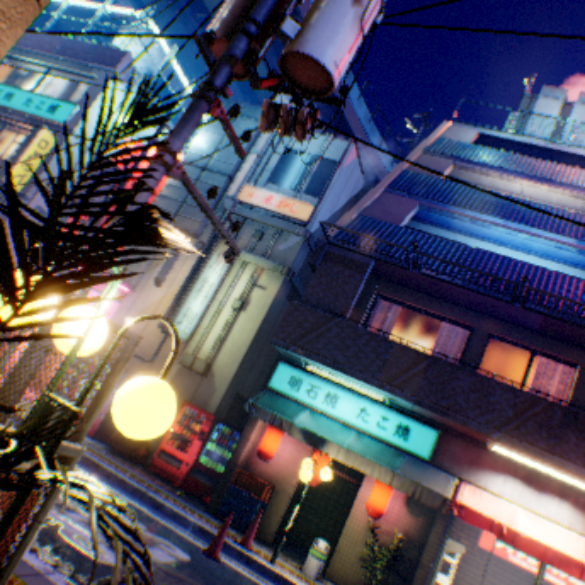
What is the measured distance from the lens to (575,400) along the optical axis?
12726 mm

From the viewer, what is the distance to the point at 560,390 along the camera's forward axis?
1322 centimetres

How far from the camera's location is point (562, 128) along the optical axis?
2203cm

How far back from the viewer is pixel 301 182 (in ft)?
62.1

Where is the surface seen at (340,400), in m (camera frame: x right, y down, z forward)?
(1.24, 2.66, 13.77)

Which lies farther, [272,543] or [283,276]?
[283,276]

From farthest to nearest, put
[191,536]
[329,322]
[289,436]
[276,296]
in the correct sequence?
[276,296]
[289,436]
[329,322]
[191,536]

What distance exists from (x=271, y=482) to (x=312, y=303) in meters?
4.65

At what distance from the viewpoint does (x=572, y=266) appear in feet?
51.5

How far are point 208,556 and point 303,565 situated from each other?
2734 millimetres

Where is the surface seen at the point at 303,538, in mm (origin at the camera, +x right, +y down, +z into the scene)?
(357, 7166, 16473)

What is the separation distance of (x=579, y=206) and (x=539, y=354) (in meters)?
7.66

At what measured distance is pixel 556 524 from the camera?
11.6 metres

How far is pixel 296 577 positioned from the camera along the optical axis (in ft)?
37.0

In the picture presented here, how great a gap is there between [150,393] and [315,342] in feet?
36.4

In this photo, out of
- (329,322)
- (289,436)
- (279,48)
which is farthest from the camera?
(279,48)

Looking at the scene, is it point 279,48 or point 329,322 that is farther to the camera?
point 279,48

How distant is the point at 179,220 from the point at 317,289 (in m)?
7.20

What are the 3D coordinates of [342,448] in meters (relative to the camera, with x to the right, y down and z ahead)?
(1.17, 3.51, 12.62)

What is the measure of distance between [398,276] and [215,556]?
25.9 feet

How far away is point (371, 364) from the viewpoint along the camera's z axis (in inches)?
507

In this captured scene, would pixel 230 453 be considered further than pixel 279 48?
No

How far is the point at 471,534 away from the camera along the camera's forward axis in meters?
17.5
